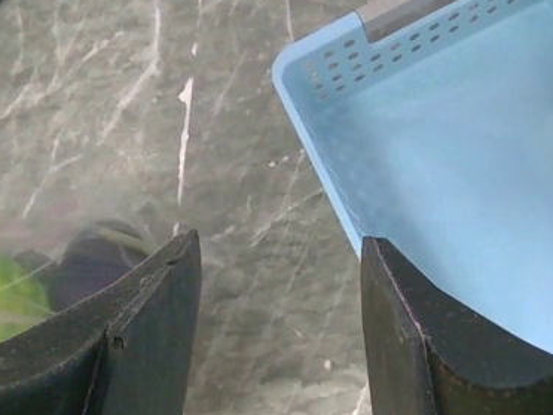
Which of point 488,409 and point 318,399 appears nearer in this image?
point 488,409

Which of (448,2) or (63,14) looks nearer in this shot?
(448,2)

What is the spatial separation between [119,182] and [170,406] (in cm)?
39.1

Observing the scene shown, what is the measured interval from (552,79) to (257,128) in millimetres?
212

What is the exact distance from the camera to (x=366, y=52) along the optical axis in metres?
0.421

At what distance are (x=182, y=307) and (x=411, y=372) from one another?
0.061 metres

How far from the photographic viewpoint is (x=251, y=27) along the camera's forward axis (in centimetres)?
50.0

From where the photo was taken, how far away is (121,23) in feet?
1.734

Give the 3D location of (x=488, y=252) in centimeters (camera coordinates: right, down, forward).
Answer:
(14.0, 2.9, 42.1)

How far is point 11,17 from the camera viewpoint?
1.823 feet

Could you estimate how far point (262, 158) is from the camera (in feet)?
1.556

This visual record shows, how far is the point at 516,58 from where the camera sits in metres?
0.443

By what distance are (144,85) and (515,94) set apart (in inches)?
11.03

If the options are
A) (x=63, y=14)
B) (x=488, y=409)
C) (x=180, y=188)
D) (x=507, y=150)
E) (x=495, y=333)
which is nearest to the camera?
(x=488, y=409)

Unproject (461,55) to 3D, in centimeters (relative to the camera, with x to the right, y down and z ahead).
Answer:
(13.3, -10.9, 45.2)

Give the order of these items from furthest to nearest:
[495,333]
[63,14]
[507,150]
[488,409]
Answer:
[63,14] → [507,150] → [495,333] → [488,409]

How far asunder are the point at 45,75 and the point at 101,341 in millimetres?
495

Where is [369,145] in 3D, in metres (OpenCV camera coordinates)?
(0.066, -0.045, 0.453)

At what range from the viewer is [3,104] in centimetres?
53.8

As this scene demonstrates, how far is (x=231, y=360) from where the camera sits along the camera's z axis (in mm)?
448

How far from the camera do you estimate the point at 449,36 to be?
0.445 m

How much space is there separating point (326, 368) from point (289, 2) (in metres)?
0.275

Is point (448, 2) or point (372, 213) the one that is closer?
point (448, 2)
